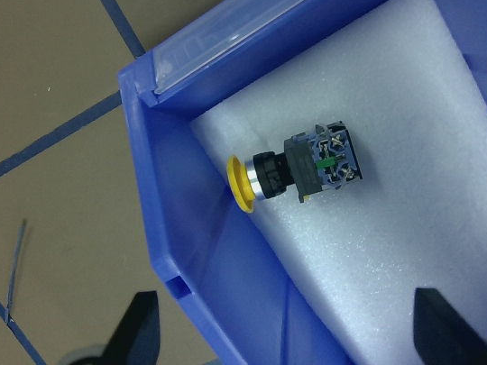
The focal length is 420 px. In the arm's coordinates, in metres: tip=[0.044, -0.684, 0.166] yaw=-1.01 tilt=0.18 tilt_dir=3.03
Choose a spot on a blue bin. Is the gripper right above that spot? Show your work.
Blue bin: at (215, 261)
Where the gripper would land: (290, 186)
Error right in the picture: about -0.038 m
Error up in the picture: about -0.017 m
Picture right, in the arm's axes = (cos(yaw), sin(yaw)) = (cos(-1.01), sin(-1.01)) = (0.532, -0.847)
Picture up, in the arm's axes = (-sin(yaw), cos(yaw)) = (0.847, 0.532)
Move = error right * picture right + error up * picture up = -0.038 * (0.532, -0.847) + (-0.017) * (0.847, 0.532) = (-0.035, 0.023) m
Target = tip + move = (0.044, -0.684) + (-0.035, 0.023) = (0.009, -0.661) m
Length of the move = sqrt((-0.035)^2 + 0.023^2) = 0.042 m
Lined up (within 0.02 m)? 0.042 >= 0.02, so no
